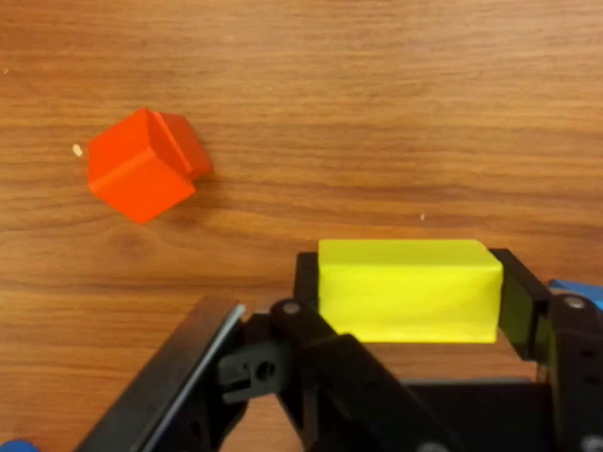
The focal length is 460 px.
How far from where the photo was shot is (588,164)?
20.1cm

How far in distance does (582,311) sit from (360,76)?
5.43 inches

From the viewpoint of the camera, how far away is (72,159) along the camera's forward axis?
23.6 centimetres

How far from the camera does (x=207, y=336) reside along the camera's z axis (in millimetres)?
109

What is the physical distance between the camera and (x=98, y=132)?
23.1 centimetres

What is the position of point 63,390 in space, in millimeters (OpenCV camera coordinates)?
(-129, 89, 258)

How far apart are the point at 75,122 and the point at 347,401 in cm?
20.7

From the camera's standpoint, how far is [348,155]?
0.708 ft

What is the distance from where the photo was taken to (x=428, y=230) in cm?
21.7

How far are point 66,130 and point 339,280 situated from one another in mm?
163

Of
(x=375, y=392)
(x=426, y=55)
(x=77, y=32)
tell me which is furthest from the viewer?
(x=77, y=32)

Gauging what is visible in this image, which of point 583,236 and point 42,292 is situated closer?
point 583,236

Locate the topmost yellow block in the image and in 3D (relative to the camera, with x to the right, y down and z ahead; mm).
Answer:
(411,305), at (37, 27, 154)

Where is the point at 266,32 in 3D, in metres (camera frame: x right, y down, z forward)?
(-0.016, -0.088, 0.211)

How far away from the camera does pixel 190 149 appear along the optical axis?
0.205m

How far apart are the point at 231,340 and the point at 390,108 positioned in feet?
0.460

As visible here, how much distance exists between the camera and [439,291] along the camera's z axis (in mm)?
152

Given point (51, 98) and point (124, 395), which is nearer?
point (124, 395)
